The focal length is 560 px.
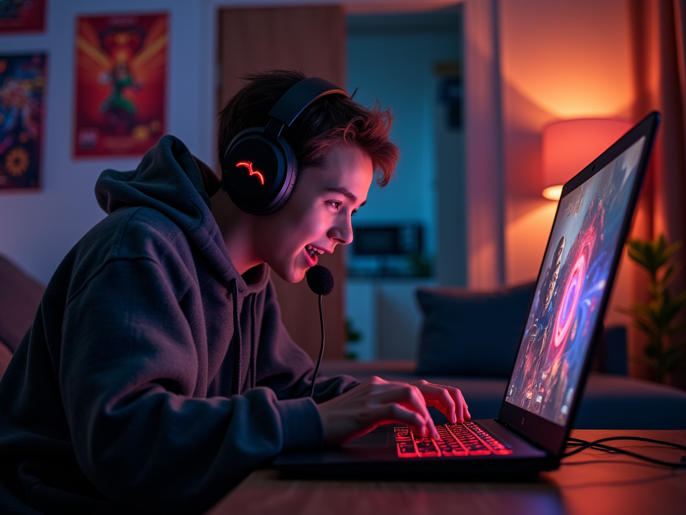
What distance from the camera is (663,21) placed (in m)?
2.66

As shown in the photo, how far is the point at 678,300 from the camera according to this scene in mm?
2346

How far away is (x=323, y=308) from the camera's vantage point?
303cm

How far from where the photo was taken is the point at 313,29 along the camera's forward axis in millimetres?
3086

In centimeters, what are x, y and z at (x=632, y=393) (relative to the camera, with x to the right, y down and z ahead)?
(86, 40, 166)

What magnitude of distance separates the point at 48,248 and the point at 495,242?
2439mm

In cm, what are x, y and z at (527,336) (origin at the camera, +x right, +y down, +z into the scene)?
(25, 11, 76)

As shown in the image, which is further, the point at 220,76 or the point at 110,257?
the point at 220,76

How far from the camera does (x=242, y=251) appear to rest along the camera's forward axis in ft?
3.21

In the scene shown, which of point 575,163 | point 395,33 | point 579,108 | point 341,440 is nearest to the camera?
point 341,440

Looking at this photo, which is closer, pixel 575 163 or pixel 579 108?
pixel 575 163

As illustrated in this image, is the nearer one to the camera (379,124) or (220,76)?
(379,124)

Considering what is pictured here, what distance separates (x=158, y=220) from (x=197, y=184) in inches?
5.7

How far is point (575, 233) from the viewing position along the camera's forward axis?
64 centimetres

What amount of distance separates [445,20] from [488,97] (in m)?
2.78

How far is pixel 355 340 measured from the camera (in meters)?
4.32

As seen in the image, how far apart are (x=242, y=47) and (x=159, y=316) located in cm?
281

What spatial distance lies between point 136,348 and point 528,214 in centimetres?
264

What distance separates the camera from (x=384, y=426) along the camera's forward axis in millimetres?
765

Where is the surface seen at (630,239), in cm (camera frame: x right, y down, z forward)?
(137, -9, 267)

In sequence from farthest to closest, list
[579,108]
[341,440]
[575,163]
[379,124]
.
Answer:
[579,108] → [575,163] → [379,124] → [341,440]

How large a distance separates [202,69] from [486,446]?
9.78 ft

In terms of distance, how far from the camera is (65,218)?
122 inches
